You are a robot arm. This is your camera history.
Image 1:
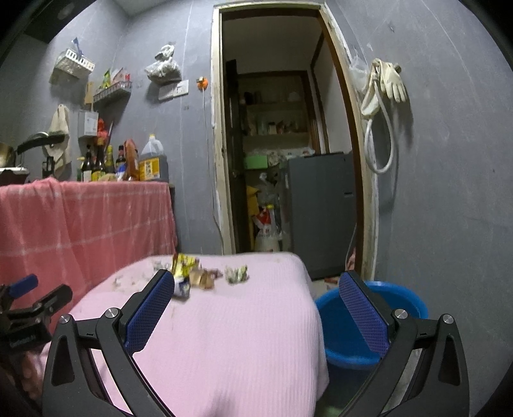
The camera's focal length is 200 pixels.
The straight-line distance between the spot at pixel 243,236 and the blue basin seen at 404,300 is 4.9 feet.
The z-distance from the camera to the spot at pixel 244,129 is 6.7 feet.
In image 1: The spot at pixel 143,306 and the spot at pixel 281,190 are 5.1 feet apart.
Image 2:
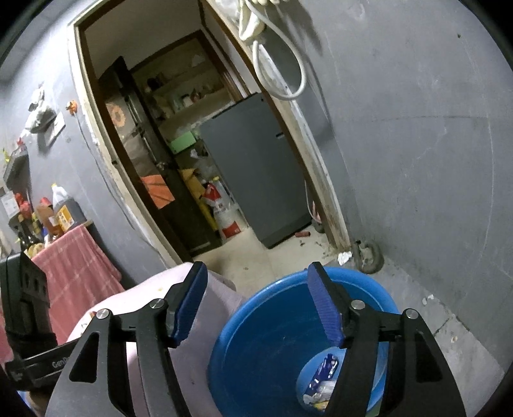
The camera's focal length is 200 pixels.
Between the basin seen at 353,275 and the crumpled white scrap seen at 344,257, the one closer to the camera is the basin.
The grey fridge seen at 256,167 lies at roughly 3.5 feet from the camera.
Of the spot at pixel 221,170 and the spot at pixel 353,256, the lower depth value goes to the spot at pixel 353,256.
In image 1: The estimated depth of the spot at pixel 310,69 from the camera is 6.0 feet.
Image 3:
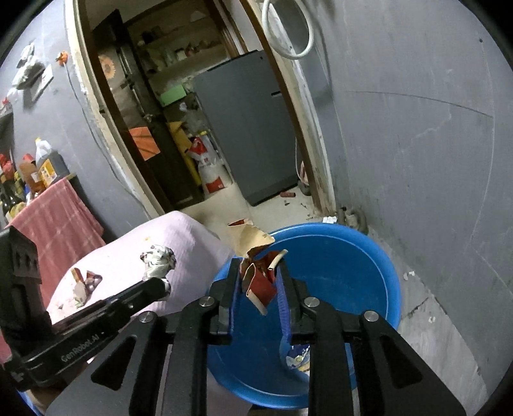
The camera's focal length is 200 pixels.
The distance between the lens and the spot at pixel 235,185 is 5.3 feet.
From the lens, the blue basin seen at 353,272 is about 0.9 feet away.
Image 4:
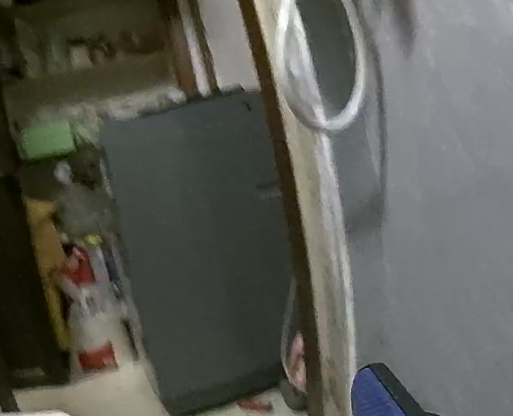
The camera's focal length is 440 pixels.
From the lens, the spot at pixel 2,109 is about 4.5 feet away.
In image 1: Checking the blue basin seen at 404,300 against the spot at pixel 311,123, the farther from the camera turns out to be the spot at pixel 311,123.
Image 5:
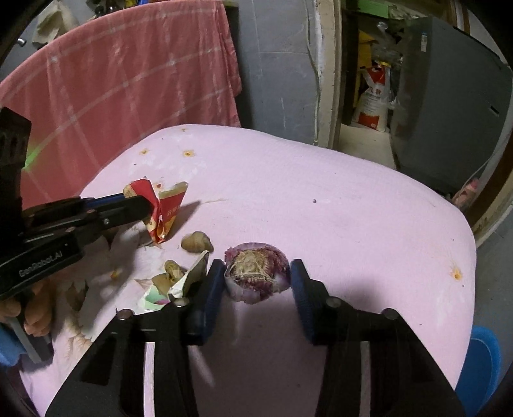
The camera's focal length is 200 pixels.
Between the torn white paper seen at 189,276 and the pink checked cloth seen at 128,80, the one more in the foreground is the torn white paper.
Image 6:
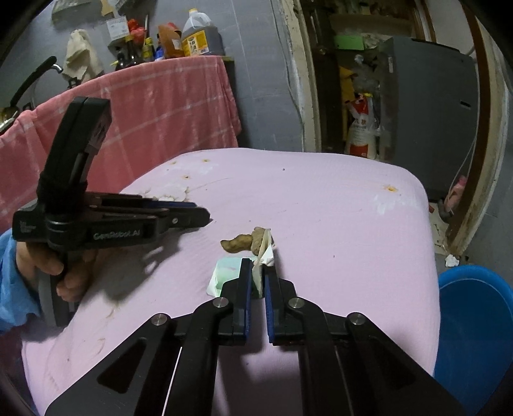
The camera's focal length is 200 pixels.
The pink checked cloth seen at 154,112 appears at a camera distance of 1.2 feet.
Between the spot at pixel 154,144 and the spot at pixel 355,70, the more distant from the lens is the spot at pixel 355,70.
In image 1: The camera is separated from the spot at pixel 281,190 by 5.2 feet.
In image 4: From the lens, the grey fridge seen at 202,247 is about 3.7 feet away.
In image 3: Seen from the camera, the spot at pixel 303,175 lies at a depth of 3.7 feet.
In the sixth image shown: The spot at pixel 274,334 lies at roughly 0.2 feet from the camera.
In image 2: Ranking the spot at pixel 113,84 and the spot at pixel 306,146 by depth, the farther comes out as the spot at pixel 113,84.
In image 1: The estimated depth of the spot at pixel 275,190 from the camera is 6.1 feet.
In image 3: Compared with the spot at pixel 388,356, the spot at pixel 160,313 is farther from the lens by 0.4 feet.
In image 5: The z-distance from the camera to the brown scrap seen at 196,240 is 0.4 feet.
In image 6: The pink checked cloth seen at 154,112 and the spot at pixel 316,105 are 1.6 feet apart.
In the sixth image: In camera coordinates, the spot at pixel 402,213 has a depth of 0.5 feet.
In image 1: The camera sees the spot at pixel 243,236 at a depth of 5.8 feet.
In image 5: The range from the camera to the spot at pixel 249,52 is 1.3 feet.
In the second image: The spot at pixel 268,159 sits 3.5 feet from the camera.
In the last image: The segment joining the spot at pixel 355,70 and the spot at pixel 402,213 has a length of 5.0 feet.
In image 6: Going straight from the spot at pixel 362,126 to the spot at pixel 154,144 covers 4.5 feet.
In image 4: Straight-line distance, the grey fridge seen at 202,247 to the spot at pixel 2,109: 3.0 feet.
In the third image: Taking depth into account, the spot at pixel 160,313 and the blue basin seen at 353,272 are 0.9 feet apart.
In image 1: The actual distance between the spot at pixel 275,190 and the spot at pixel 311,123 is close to 2.9 feet.
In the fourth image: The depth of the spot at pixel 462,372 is 2.2 feet.
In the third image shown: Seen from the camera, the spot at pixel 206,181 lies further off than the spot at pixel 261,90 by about 2.4 feet.
